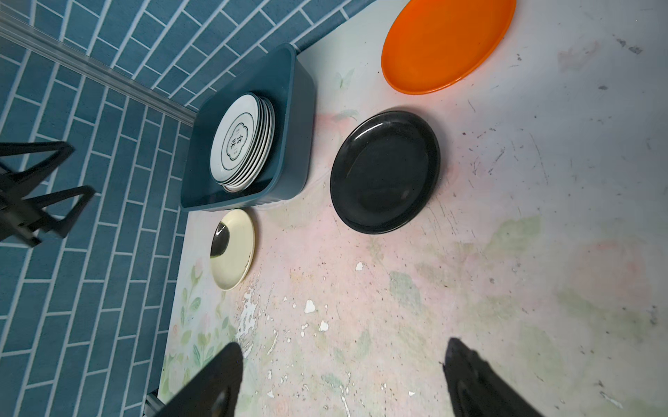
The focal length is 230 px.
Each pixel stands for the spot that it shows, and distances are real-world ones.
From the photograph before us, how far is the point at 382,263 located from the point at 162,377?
64.8cm

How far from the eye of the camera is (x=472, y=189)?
0.814ft

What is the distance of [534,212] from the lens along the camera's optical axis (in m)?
0.215

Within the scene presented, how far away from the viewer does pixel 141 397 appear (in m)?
0.593

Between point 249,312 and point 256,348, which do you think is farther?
point 249,312

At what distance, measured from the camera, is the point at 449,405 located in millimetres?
224

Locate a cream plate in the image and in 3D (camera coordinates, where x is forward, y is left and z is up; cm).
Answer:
(233,249), at (48.0, 21.7, -6.1)

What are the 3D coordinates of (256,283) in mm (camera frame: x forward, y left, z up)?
(427, 150, -112)

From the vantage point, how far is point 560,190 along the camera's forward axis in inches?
8.16

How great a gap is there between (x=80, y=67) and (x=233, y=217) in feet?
1.667

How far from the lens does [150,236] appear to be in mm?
642

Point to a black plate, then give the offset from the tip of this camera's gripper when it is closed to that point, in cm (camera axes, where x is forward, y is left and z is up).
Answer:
(384, 171), offset (21.5, -6.1, 10.8)

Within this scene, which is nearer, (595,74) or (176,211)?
(595,74)

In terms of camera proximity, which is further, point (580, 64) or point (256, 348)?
point (256, 348)

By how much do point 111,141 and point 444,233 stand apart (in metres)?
0.794

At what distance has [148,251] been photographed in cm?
63.4

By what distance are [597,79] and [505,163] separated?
9.3 centimetres

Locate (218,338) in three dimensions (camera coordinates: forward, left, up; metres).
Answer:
(0.468, 0.241, -0.224)

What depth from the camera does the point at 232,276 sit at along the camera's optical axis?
1.527ft
